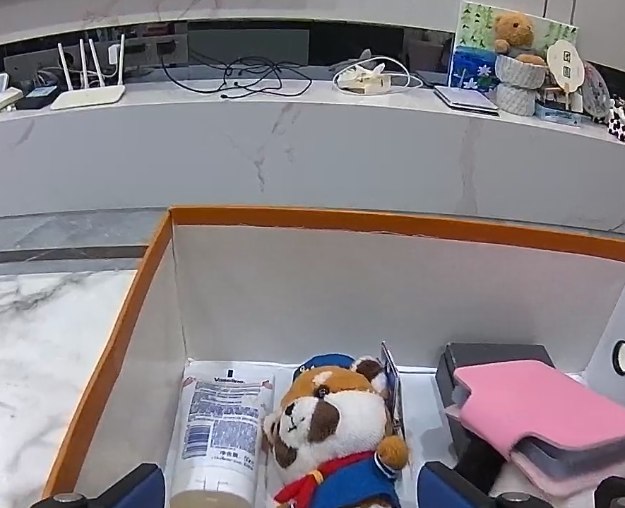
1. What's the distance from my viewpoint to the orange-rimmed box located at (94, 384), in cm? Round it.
17 cm
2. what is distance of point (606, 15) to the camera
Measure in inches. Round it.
55 in
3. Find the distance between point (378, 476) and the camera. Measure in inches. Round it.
9 in
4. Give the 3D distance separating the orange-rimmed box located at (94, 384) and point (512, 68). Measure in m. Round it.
1.48 m
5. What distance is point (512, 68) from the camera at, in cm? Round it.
137 cm
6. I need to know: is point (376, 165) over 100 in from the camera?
no
